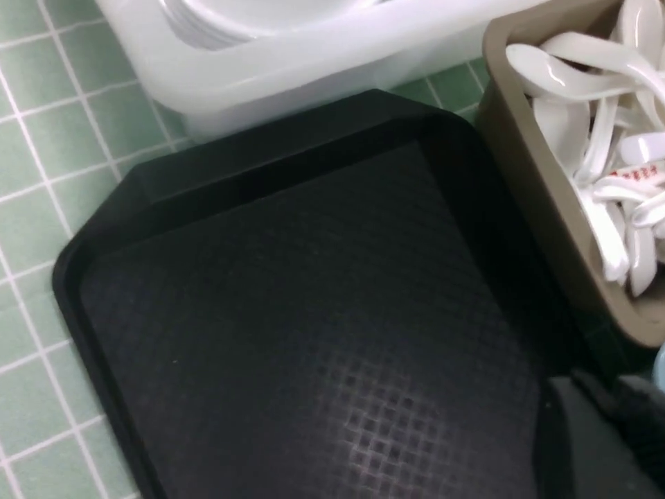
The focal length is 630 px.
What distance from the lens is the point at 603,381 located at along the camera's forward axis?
433mm

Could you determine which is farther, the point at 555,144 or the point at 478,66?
the point at 478,66

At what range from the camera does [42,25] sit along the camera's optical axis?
16.83 inches

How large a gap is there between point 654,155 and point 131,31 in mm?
321

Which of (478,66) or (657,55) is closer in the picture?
(657,55)

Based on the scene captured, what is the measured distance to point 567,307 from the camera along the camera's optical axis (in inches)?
17.46

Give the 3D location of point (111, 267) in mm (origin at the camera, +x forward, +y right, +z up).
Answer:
(392, -135, -11)

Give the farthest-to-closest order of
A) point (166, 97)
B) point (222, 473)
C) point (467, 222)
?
point (467, 222) → point (222, 473) → point (166, 97)

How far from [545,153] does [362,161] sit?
128 mm

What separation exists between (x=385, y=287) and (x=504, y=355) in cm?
9.6

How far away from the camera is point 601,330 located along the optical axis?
0.45 meters

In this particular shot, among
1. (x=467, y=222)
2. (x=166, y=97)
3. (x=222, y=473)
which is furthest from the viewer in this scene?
(x=467, y=222)

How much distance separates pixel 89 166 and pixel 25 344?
116 mm

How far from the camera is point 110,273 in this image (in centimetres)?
39.1

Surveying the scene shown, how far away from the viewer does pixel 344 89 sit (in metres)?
0.41

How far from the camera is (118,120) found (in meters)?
0.42

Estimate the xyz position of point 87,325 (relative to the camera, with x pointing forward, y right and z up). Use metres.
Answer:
(0.378, -0.144, -0.045)

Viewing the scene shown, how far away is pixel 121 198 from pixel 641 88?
339 mm

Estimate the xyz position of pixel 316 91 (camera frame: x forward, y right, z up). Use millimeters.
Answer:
(392, -9, 98)

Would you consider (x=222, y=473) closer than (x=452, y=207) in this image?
Yes

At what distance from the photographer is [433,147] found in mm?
457

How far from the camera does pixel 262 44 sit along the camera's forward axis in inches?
11.84

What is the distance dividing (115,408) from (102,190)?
0.14 m
